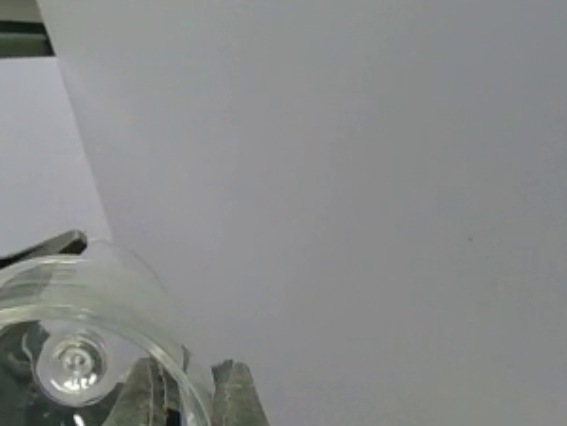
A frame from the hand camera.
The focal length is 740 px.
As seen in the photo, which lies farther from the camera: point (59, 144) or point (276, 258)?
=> point (59, 144)
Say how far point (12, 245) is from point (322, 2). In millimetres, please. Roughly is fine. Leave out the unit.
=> 523
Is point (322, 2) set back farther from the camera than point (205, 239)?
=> no
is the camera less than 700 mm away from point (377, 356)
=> no
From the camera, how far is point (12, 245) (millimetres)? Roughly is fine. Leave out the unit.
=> 1000
